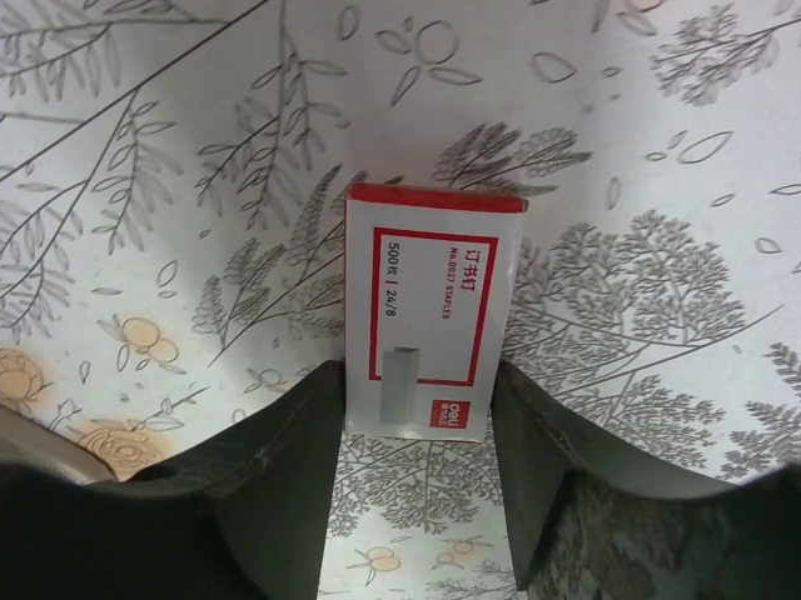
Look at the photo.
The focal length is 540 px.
The photo places the box at a depth of 4.8 in.
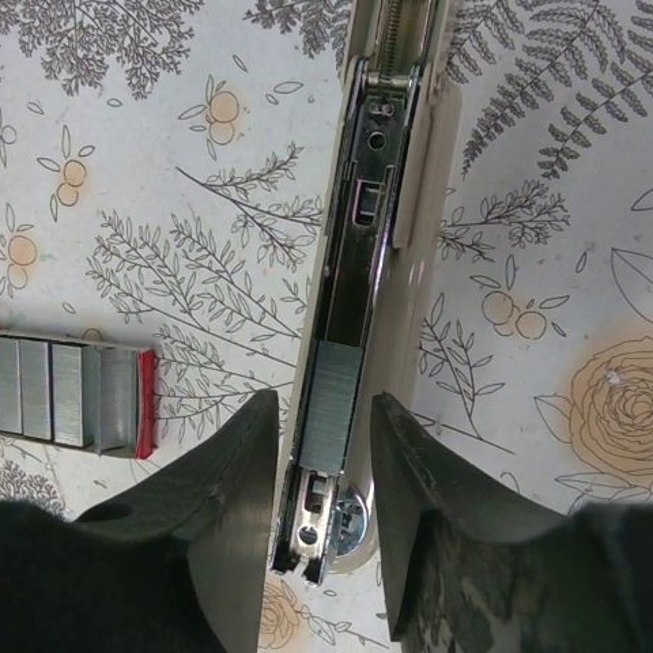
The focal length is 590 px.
The photo places the grey staple strip seen at (339, 357) at a depth of 6.0 in.
